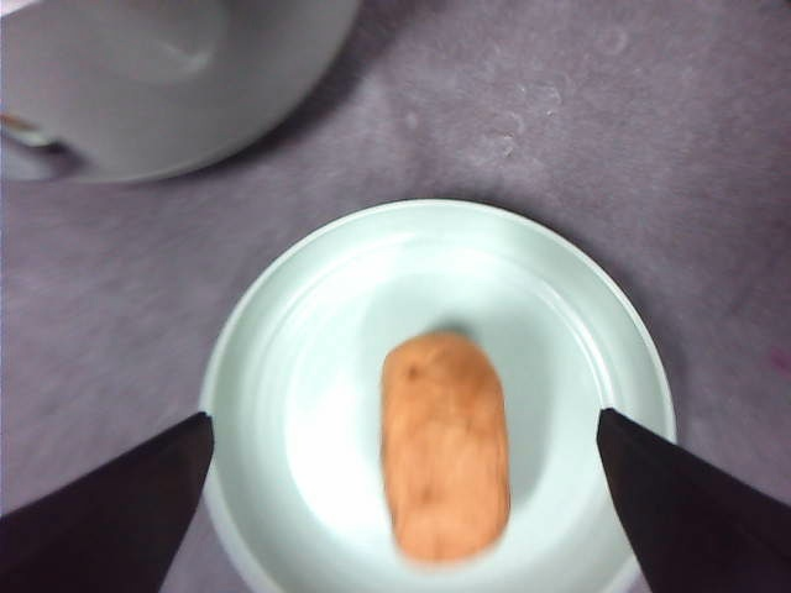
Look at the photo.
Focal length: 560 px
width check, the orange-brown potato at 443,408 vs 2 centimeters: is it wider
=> Yes
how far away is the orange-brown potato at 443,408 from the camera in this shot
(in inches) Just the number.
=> 8.2
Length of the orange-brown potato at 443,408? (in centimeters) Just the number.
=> 8.5
